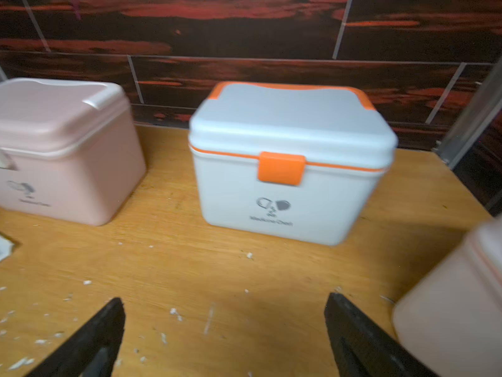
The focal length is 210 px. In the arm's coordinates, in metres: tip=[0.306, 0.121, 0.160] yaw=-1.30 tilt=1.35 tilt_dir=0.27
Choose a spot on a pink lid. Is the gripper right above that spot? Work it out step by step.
Pink lid: at (27, 114)
Going straight down, the gripper lands: below the image
Gap right in the image ≈ -0.238 m
Gap up in the image ≈ 0.204 m
Image right, in the arm's axes = (cos(yaw), sin(yaw)) = (cos(-1.30), sin(-1.30)) = (0.267, -0.964)
Image up, in the arm's axes = (-sin(yaw), cos(yaw)) = (0.964, 0.267)
Move = gap right × image right + gap up × image up = -0.238 × (0.267, -0.964) + 0.204 × (0.964, 0.267) = (0.133, 0.284) m
Goal = tip + move = (0.306, 0.121) + (0.133, 0.284) = (0.439, 0.405) m
Length of the move = √(0.133² + 0.284²) = 0.314 m
Lined up (within 0.02 m)? 0.314 ≥ 0.02, so no
